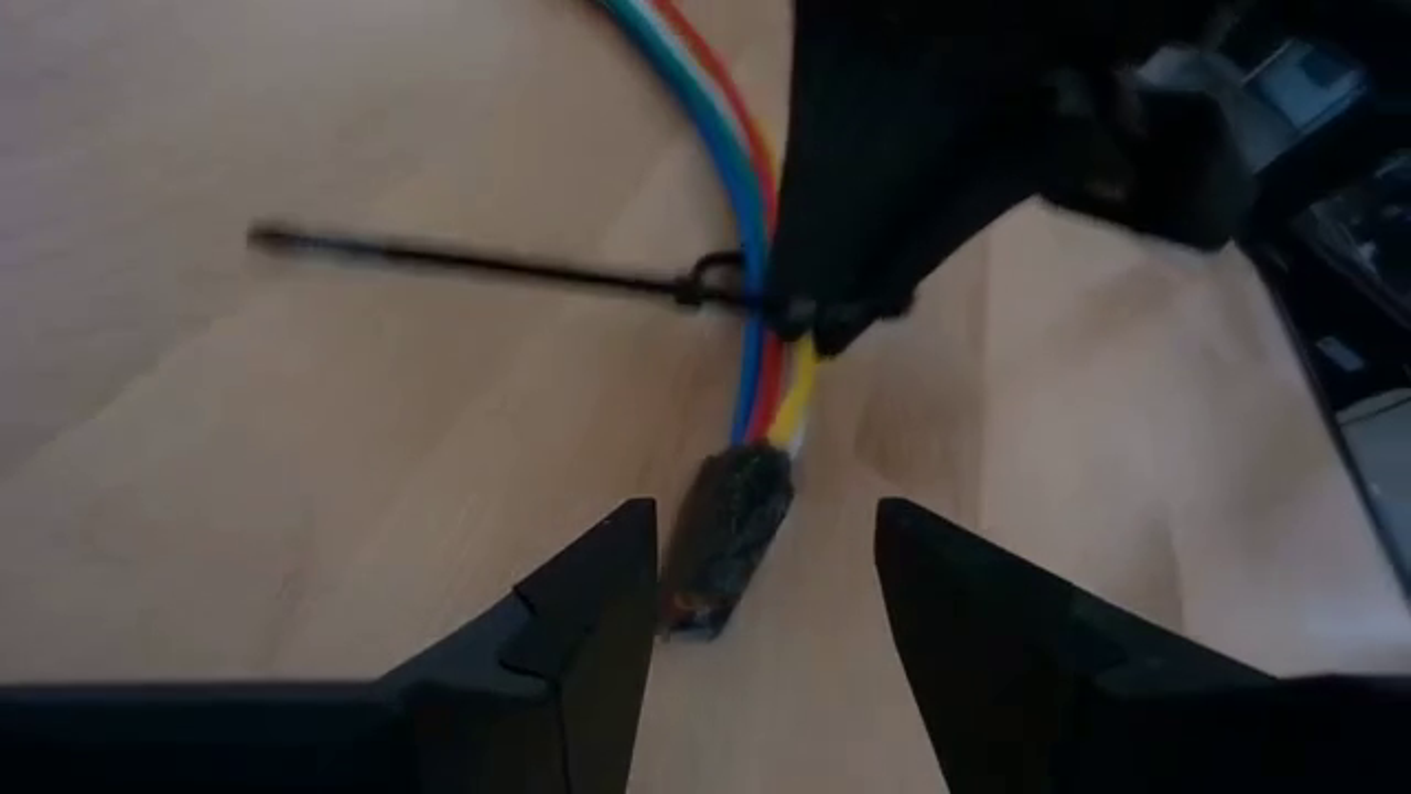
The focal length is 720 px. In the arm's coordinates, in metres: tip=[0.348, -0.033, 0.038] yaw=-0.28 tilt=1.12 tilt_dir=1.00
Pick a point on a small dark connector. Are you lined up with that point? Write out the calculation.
Small dark connector: pixel (728, 543)
Where the gripper would land if lowered straight down: (689, 594)
Gap right in the image ≈ 0.005 m
Gap up in the image ≈ 0.010 m
Image right, in the arm's axes = (cos(yaw), sin(yaw)) = (cos(-0.28), sin(-0.28)) = (0.961, -0.276)
Image up, in the arm's axes = (-sin(yaw), cos(yaw)) = (0.276, 0.961)
Move = gap right × image right + gap up × image up = 0.005 × (0.961, -0.276) + 0.010 × (0.276, 0.961) = (0.008, 0.008) m
Target = tip + move = (0.348, -0.033) + (0.008, 0.008) = (0.356, -0.025) m
Length of the move = √(0.008² + 0.008²) = 0.011 m
Lined up (within 0.02 m)? 0.011 < 0.02, so yes
